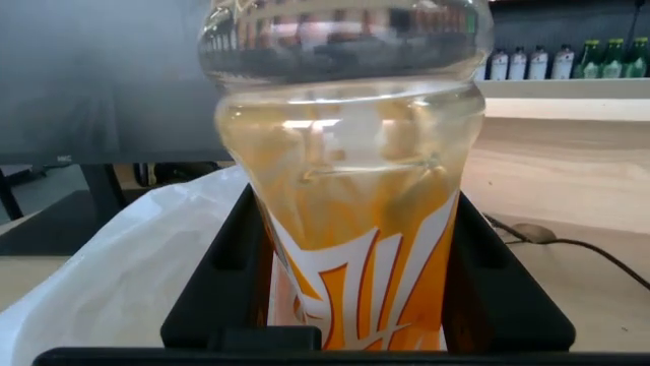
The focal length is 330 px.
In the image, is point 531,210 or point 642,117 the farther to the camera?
point 531,210

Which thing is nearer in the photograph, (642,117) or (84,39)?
(642,117)

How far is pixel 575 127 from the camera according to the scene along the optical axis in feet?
1.244

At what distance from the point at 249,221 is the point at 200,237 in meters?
0.163

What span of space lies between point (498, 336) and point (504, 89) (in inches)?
13.43

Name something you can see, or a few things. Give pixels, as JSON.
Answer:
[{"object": "bottle", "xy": [345, 203]}]

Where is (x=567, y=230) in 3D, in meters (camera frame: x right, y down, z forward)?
(0.304, 0.059, 0.410)

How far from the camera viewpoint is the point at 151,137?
43.7 centimetres

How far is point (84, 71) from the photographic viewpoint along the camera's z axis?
0.432m

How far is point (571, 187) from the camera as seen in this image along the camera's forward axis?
40.7 centimetres

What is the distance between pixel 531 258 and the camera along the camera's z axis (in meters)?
0.366

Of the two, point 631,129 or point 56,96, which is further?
point 56,96

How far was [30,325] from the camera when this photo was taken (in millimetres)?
151

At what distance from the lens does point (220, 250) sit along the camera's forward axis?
8.6 centimetres

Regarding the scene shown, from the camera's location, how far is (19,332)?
0.146 metres

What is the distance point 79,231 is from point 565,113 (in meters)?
0.618

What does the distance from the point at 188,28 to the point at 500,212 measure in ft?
1.533

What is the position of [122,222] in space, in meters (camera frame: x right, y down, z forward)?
(-0.117, 0.023, 0.194)
